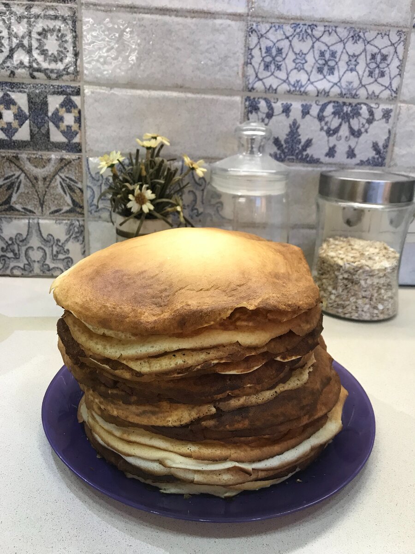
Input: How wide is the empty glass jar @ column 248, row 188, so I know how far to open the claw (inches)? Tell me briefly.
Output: About 3.7 inches.
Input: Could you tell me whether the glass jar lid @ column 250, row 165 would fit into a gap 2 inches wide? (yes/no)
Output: No
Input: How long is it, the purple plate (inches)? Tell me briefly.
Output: 9.0 inches, roughly.
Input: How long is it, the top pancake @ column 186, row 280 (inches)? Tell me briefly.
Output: Roughly 7.6 inches at its longest.
